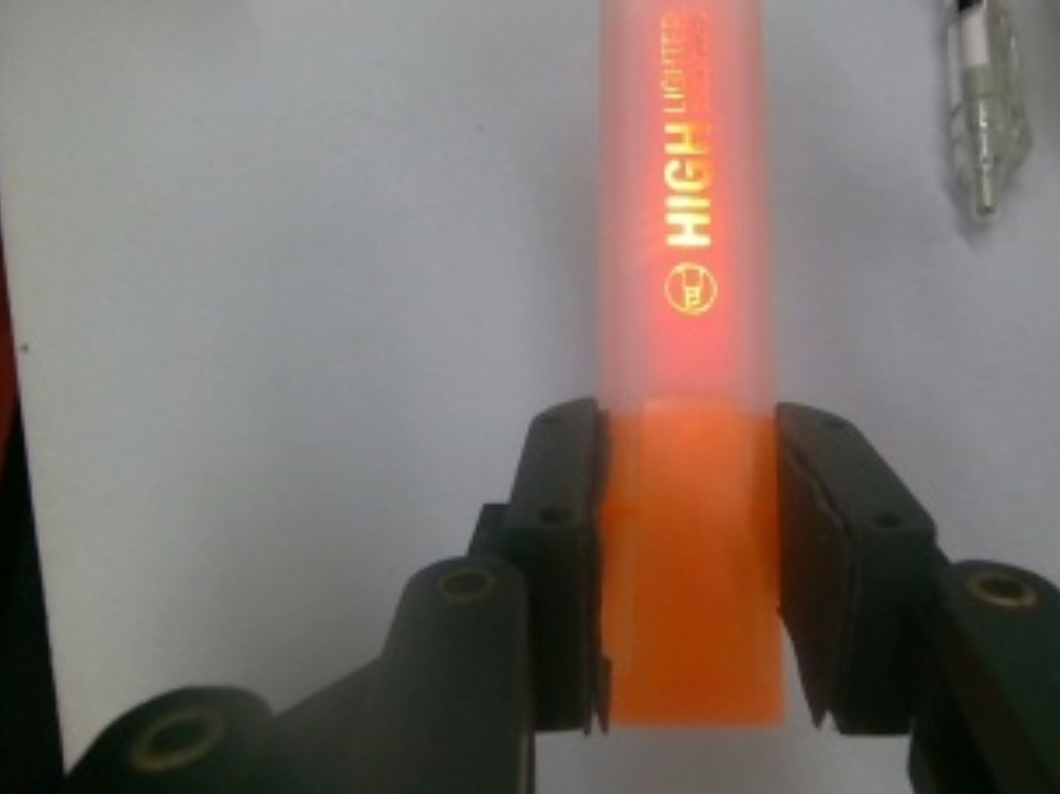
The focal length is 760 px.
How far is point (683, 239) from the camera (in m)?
0.087
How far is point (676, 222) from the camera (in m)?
0.088
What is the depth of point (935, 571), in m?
0.069
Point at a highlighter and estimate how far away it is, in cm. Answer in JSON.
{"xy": [687, 519], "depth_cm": 8.1}
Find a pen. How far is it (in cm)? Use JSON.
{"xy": [988, 113], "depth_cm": 16.7}
